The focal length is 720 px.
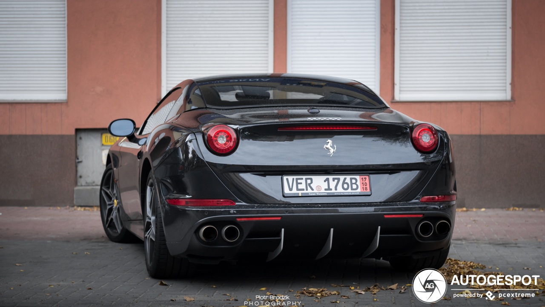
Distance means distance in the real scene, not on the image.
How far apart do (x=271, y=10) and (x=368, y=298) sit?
24.3ft

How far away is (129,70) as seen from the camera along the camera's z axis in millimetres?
11164

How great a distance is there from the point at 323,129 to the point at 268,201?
56cm

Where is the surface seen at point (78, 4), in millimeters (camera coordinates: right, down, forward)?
(-2988, -2286, 11164)

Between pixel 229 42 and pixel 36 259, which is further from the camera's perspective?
pixel 229 42

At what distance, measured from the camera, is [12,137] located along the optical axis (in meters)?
11.2

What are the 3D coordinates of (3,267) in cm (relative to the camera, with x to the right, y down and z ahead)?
(-213, 90, 574)

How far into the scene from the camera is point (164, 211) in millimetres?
4605

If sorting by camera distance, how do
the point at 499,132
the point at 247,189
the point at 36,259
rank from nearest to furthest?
1. the point at 247,189
2. the point at 36,259
3. the point at 499,132

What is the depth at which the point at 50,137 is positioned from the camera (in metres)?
11.2

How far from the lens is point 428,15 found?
11.1 meters

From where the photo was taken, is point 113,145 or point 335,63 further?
point 335,63

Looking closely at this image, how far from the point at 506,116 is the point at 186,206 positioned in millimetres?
7605

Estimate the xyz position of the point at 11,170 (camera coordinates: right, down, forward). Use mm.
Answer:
(-4030, 266, 11195)

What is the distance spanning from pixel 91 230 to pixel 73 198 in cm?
291

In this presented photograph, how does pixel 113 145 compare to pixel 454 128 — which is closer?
pixel 113 145

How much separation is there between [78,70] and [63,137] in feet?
3.42

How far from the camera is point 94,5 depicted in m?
11.2

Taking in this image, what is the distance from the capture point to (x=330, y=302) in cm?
431

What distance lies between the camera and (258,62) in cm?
1128

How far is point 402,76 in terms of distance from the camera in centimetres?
1110

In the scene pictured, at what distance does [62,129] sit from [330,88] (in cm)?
684

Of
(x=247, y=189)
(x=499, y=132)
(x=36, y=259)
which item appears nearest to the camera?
(x=247, y=189)
